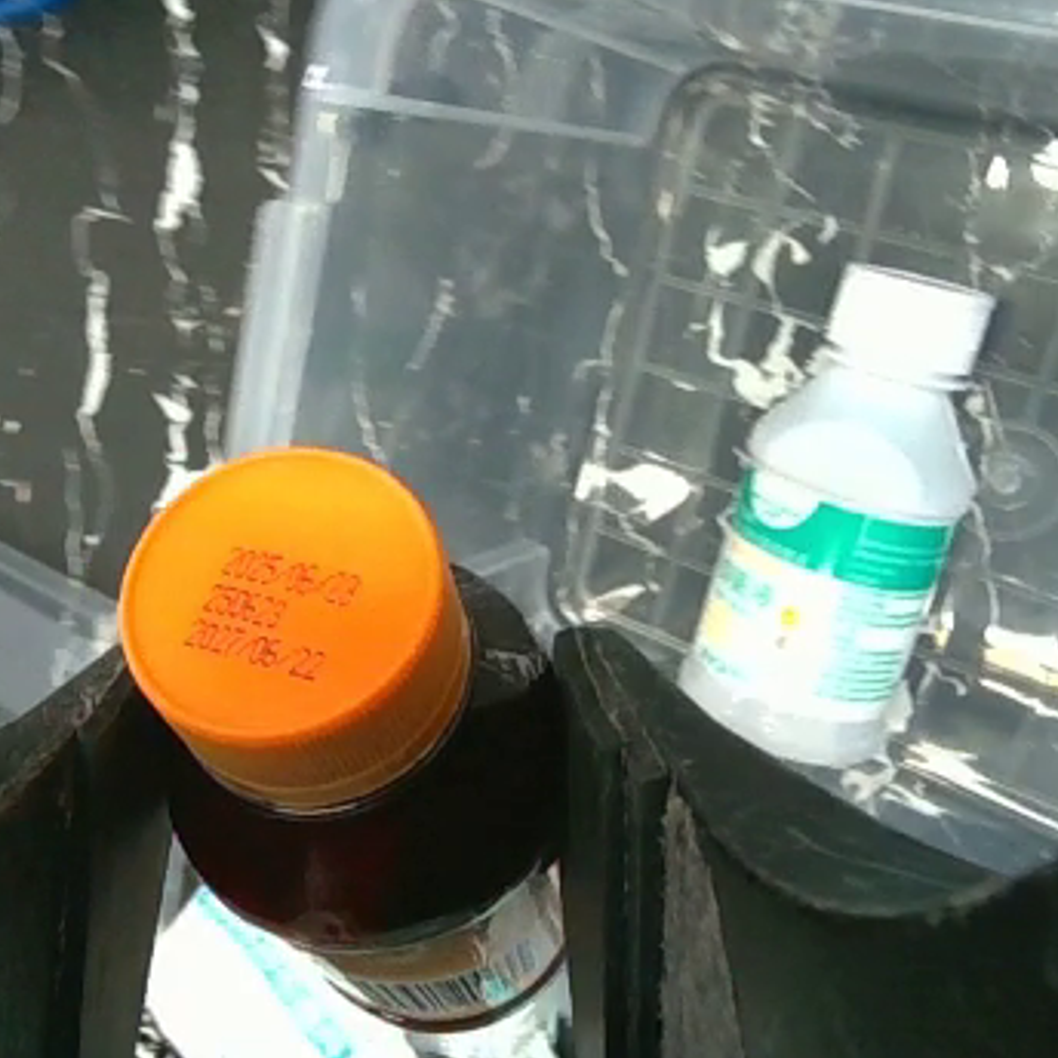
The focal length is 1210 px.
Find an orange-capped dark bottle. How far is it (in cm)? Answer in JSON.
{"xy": [358, 699], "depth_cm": 9.8}
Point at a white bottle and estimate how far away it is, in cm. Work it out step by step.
Location: (856, 487)
Opposite edges: (744, 485), (948, 544)
Apparent span = sqrt((948 - 744)**2 + (544 - 485)**2) = 212 px
True span ~ 4.1 cm
Depth = focal length * true span / apparent span = 1210 * 4.1 / 212 = 23.4 cm
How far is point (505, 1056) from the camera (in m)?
0.344
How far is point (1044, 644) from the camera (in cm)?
26.1
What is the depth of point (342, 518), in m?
0.105
